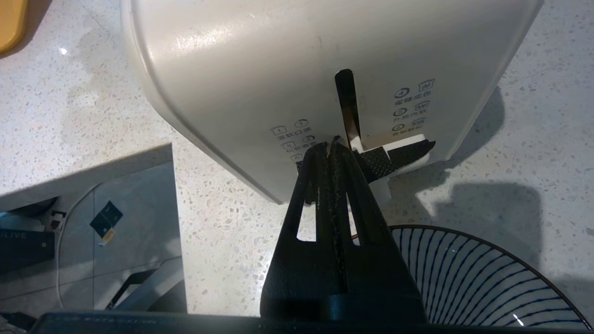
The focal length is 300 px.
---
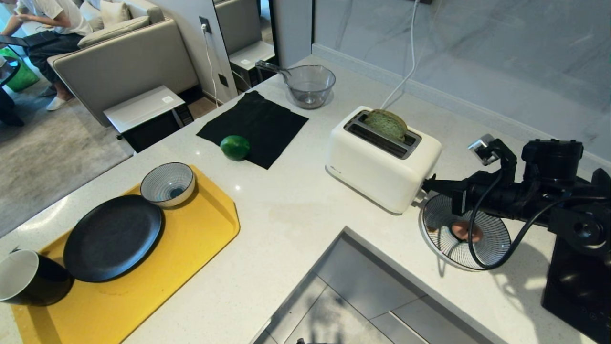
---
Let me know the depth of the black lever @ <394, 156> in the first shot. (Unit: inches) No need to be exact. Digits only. 5
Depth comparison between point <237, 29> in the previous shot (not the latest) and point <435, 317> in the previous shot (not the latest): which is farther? point <435, 317> in the previous shot (not the latest)
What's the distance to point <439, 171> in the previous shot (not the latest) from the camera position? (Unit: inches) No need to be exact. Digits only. 9
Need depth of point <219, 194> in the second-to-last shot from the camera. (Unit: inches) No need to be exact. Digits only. 10
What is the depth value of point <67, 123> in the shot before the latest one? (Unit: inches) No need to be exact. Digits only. 12
